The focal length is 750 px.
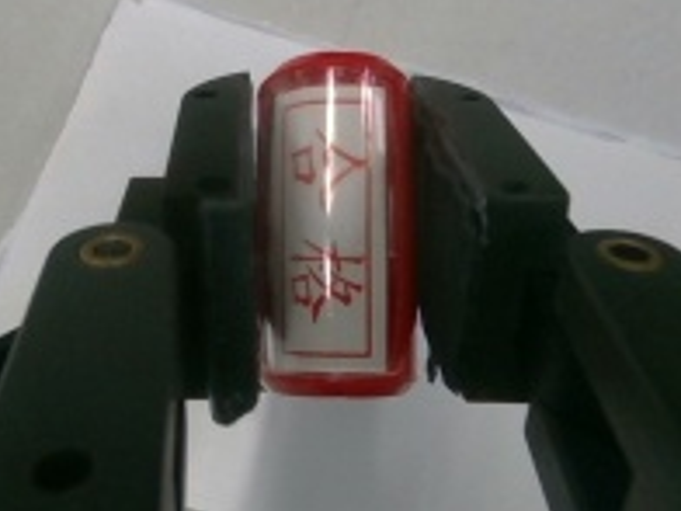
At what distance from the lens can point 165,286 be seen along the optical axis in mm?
74

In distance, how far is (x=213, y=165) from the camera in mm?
89

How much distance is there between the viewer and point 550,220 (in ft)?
0.278

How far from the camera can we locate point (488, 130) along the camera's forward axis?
9.9 cm

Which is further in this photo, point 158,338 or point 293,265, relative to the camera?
point 293,265

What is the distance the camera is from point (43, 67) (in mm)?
168

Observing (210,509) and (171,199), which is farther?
(210,509)

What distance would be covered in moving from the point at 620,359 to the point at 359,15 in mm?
135

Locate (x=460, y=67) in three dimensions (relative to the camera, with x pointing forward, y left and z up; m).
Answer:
(0.184, -0.029, 0.046)

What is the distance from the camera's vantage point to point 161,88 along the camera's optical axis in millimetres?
169

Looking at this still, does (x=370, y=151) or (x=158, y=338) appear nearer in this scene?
(x=158, y=338)

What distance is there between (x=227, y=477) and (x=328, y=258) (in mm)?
70

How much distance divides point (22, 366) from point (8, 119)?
0.396 feet

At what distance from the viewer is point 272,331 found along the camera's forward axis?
0.339 feet

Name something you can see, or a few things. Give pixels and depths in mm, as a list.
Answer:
- red stamp (335, 227): 102 mm

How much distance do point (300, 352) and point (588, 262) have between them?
0.040 metres

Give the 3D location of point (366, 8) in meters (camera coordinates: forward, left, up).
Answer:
(0.185, -0.006, 0.061)

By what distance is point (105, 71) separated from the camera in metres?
0.168
